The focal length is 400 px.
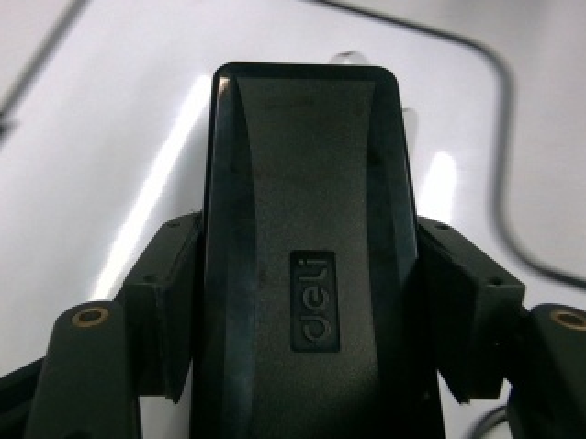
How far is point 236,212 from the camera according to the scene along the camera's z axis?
0.082 meters

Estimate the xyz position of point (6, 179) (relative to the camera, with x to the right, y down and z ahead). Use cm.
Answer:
(-9.1, -1.3, 12.0)

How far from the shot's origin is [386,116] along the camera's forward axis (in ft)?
0.310

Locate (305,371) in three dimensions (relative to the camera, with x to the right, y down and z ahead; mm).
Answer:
(2, 27, 72)

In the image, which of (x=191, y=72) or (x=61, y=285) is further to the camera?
(x=191, y=72)

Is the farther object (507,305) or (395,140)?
(395,140)

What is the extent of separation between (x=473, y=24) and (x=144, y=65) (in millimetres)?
132

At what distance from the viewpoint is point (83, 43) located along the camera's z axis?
142mm

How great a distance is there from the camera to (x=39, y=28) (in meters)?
0.146

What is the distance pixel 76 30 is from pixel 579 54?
19.7 cm

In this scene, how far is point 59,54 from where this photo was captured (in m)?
0.139

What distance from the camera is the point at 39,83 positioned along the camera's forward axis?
0.440 feet

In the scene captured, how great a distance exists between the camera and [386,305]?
0.256 ft

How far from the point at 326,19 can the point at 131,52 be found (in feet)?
0.246

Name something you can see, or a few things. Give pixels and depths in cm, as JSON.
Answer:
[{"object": "black eraser", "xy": [305, 208], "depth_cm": 8.4}]

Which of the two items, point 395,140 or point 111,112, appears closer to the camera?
point 395,140

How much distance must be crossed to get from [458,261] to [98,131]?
0.116 m

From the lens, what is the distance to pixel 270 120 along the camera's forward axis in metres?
0.091
